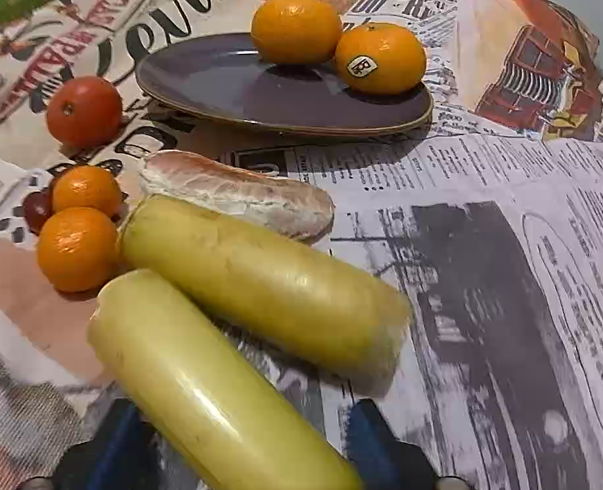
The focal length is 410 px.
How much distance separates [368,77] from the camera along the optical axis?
9.74 inches

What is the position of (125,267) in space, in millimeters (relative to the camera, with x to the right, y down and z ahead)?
(-66, 7, 144)

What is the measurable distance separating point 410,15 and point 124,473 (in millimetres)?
452

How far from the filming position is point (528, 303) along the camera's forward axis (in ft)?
0.534

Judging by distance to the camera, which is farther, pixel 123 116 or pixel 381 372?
pixel 123 116

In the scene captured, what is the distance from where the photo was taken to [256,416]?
0.096m

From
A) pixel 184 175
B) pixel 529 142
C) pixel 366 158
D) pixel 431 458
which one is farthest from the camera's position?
pixel 529 142

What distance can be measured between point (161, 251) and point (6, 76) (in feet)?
1.061

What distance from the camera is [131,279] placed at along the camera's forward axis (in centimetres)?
12.1

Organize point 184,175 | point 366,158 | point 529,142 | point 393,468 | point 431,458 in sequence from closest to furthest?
point 393,468 < point 431,458 < point 184,175 < point 366,158 < point 529,142

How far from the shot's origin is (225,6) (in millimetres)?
387

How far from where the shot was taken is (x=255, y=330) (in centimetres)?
12.9

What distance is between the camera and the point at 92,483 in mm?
64

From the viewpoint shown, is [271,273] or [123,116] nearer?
[271,273]

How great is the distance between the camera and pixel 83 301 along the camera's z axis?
14.9cm

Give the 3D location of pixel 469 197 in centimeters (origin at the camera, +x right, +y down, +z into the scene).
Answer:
(9.1, -2.8, 20.5)

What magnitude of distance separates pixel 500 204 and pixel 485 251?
3.9 centimetres

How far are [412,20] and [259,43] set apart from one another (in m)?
0.197

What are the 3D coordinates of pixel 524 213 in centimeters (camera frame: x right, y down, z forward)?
(12.2, -2.1, 19.9)

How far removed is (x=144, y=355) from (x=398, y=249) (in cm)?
12.0

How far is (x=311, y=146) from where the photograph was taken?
22.1 cm

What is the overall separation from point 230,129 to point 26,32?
1.025 feet

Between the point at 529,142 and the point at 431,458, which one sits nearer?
the point at 431,458
